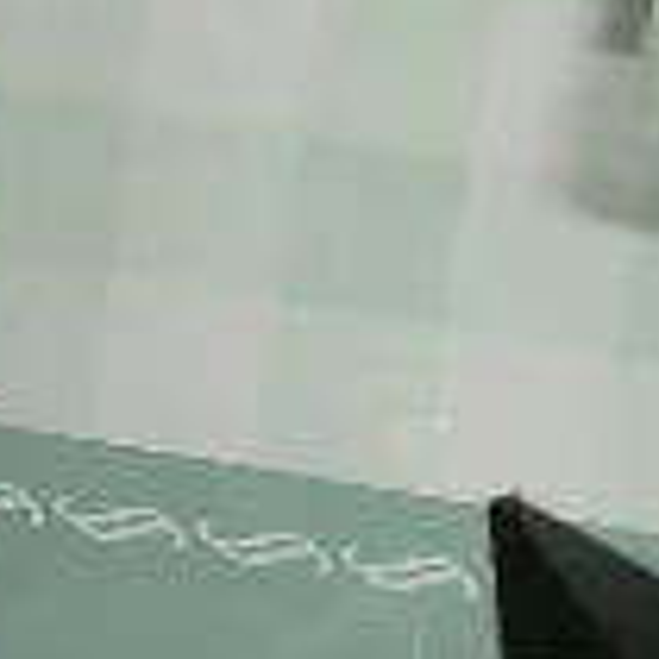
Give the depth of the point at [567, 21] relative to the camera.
34.1 cm
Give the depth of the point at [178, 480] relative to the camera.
35.5 cm
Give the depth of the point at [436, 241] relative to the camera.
34.6 cm
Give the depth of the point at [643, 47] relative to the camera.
32.5 cm
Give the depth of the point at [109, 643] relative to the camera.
36.0 cm
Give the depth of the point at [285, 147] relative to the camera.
34.4 cm
